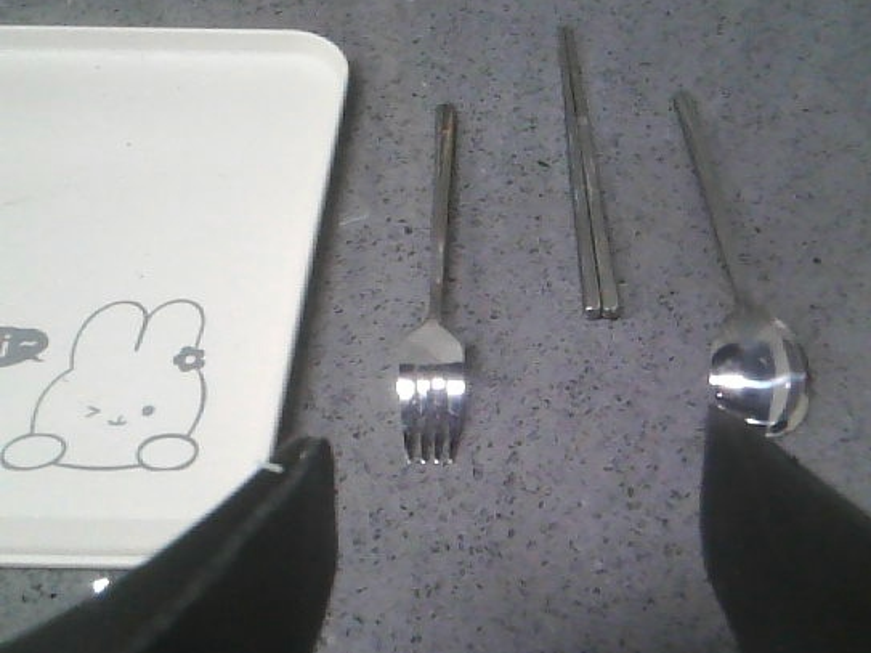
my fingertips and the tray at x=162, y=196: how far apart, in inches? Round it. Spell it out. Eleven inches.
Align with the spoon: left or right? Right.
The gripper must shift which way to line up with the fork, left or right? Left.
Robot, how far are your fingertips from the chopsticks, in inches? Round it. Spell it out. Ten inches.
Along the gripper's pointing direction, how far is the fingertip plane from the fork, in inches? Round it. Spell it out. Eight inches.
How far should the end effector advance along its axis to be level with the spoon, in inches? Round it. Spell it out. Seven inches.
